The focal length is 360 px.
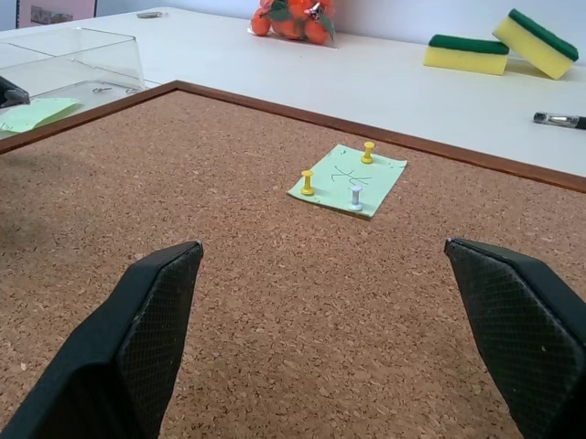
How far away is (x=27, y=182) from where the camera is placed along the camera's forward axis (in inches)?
8.24

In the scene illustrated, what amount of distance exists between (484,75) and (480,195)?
329 millimetres

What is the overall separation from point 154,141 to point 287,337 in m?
0.188

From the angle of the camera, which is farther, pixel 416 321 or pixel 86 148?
pixel 86 148

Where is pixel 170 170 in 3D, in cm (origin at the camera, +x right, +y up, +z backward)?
(-7.3, 3.1, -22.3)

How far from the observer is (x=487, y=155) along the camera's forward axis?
245mm

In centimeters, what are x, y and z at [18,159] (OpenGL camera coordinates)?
(-17.6, 4.0, -23.1)

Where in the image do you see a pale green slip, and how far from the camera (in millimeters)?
[33, 113], 298 millimeters

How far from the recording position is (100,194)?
0.659 ft

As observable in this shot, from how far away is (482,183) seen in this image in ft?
0.721

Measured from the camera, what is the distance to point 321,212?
191mm

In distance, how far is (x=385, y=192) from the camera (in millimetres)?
207

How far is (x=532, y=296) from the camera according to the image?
0.222ft

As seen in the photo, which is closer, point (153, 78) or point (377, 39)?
point (153, 78)

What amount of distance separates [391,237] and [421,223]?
0.022 meters

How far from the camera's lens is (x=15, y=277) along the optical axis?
0.491 ft

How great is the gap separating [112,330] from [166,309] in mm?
14

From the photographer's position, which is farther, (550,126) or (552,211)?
(550,126)
